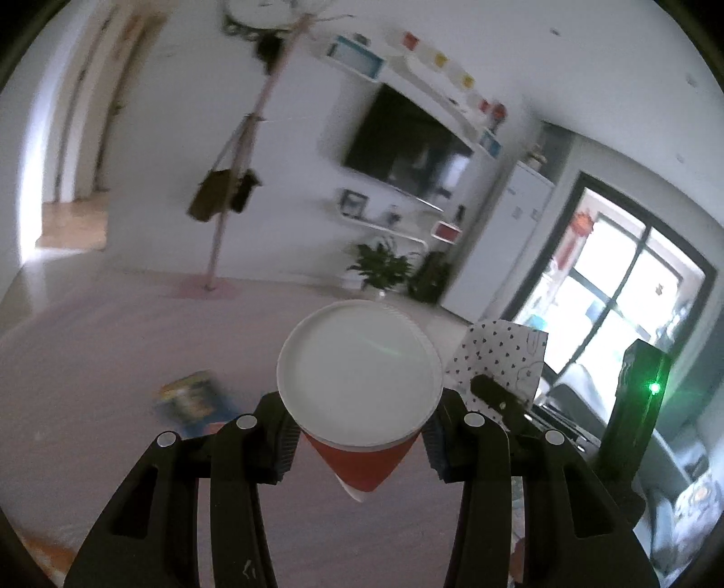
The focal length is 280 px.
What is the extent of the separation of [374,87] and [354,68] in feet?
0.66

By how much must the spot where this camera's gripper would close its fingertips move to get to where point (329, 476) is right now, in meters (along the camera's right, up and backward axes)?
(-0.028, -0.114, -0.068)

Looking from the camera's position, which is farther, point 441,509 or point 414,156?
point 414,156

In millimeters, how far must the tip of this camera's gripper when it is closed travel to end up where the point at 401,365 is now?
44

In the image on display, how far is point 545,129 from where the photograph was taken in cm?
223.4

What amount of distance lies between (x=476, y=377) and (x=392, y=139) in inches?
71.77

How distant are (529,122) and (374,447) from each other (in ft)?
11.02

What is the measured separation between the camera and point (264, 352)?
28.8 centimetres

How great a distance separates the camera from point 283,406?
8.6 cm

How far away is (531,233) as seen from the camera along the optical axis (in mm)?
2309

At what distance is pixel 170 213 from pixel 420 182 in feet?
5.67

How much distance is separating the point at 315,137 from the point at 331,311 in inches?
64.78

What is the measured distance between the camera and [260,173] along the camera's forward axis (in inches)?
54.90

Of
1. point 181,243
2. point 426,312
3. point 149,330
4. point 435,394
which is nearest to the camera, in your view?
point 435,394

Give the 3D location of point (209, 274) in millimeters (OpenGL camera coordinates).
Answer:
(-862, 140, -1402)

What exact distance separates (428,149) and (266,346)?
1.99 m

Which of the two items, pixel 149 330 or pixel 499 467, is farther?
pixel 149 330

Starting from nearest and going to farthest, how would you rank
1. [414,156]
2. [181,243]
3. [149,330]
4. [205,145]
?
[149,330] → [205,145] → [181,243] → [414,156]

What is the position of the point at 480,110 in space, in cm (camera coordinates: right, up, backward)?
(99.6, 159.6, -180.5)

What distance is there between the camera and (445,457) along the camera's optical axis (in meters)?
0.07

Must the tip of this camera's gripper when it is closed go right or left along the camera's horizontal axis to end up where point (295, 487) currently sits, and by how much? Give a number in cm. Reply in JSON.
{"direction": "left", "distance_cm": 5.3}

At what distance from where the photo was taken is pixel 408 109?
1.52 meters

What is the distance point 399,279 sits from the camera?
2066 millimetres

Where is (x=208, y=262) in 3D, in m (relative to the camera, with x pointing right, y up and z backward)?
(-0.947, 0.228, -1.524)

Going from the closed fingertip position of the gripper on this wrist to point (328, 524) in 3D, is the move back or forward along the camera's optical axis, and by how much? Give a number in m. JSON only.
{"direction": "forward", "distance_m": 0.029}

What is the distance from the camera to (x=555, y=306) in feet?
10.39

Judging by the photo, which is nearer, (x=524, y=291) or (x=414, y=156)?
(x=414, y=156)
